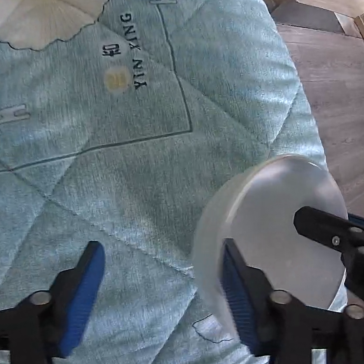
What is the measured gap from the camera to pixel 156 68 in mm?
136

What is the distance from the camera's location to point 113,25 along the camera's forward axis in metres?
0.129

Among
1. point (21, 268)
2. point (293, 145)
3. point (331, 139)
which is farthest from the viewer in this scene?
point (331, 139)

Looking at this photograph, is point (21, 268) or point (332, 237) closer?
point (21, 268)

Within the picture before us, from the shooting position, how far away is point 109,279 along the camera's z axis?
0.119m

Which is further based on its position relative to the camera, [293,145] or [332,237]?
[293,145]

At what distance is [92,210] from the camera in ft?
0.392

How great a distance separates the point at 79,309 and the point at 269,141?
138 millimetres

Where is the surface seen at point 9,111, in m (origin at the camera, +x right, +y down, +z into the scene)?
(-0.084, -0.035, 0.107)

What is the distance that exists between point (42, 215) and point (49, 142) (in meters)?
0.035

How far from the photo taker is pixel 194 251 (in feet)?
0.426

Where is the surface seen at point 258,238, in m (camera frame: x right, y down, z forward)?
(0.046, 0.034, 0.153)

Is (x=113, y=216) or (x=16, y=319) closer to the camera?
(x=16, y=319)

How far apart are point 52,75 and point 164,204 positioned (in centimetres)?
8.7

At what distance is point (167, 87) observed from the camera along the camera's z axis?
137mm

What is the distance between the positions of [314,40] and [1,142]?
1.215 m

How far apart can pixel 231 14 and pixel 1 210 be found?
18.7cm

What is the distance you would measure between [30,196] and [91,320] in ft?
0.221

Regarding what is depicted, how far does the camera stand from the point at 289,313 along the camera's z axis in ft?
0.227

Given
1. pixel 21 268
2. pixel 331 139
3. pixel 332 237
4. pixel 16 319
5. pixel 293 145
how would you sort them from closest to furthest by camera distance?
pixel 16 319 < pixel 21 268 < pixel 332 237 < pixel 293 145 < pixel 331 139

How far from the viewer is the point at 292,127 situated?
0.550ft

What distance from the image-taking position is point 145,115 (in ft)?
0.432

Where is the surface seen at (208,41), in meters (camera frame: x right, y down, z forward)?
(0.018, -0.088, 0.150)
